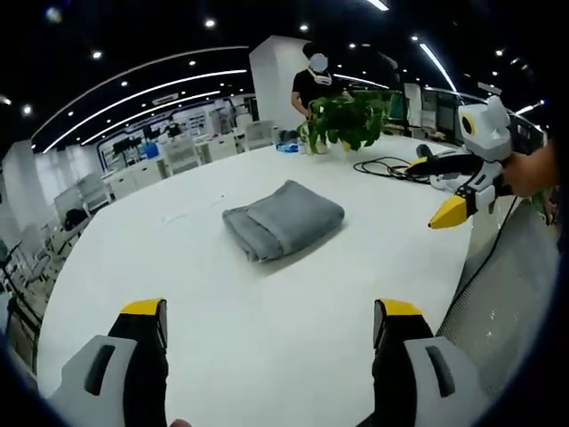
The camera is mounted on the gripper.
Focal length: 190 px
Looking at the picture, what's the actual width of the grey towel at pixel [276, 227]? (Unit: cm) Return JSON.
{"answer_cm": 19.2}
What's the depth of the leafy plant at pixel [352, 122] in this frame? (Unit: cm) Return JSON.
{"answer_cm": 60.3}
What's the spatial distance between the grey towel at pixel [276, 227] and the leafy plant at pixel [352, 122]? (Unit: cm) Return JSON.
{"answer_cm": 54.5}
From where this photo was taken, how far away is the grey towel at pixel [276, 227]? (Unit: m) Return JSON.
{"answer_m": 0.316}
